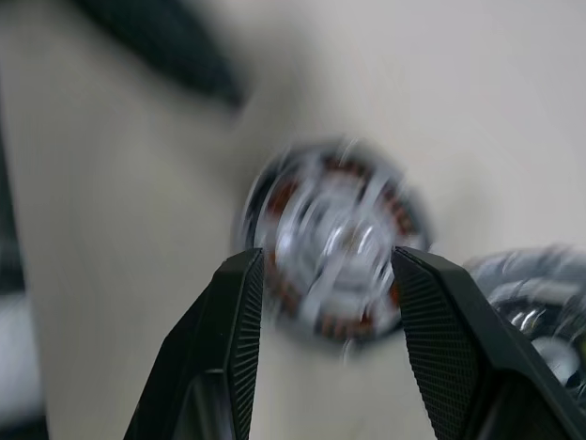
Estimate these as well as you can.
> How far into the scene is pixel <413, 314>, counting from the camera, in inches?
3.4
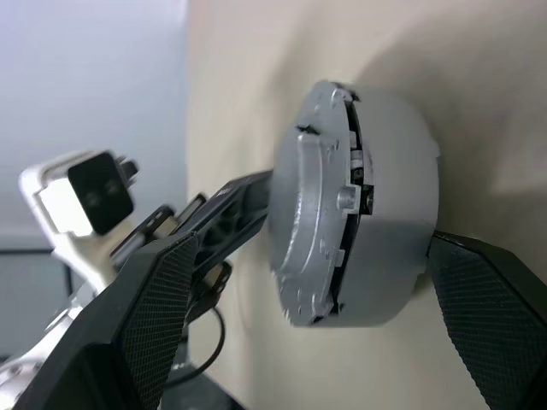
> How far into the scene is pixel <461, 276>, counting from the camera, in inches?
3.1
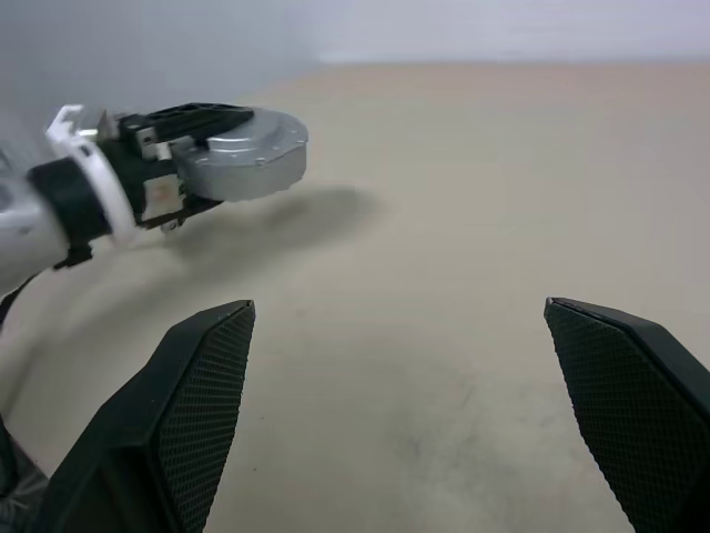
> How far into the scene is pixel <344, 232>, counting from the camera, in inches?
12.4
